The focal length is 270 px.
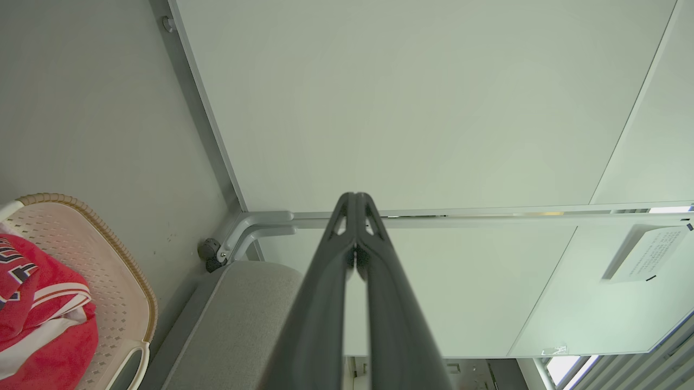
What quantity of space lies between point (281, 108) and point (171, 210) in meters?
0.394

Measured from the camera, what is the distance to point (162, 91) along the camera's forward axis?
2.148ft

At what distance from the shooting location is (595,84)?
2.075 feet

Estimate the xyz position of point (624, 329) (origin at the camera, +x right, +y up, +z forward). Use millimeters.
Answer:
(1390, -727, 1246)

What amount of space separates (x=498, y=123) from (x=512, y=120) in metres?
0.036

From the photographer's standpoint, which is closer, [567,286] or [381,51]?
[381,51]

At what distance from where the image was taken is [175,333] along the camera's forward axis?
586 millimetres

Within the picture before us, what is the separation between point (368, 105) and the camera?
0.708 m

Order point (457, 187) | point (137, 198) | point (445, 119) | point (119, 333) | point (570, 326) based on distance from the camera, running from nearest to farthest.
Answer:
1. point (119, 333)
2. point (137, 198)
3. point (445, 119)
4. point (457, 187)
5. point (570, 326)

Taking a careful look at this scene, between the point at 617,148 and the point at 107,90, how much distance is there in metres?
1.269

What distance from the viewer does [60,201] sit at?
0.985 ft

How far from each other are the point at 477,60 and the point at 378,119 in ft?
0.894

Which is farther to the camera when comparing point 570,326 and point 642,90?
point 570,326

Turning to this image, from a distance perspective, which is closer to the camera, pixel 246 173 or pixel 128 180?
pixel 128 180

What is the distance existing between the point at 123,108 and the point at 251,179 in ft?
1.254

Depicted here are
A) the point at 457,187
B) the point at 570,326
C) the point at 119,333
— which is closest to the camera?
the point at 119,333

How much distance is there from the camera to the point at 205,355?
1.743 ft

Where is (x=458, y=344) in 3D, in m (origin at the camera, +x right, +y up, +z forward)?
(0.581, -0.837, 1.370)

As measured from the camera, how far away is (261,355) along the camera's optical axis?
53.2 cm

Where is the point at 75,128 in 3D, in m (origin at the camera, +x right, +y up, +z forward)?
(-0.488, 0.103, 0.450)

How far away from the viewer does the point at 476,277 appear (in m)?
1.069

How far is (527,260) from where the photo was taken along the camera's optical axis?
3.283ft

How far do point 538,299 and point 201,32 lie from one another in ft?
5.088
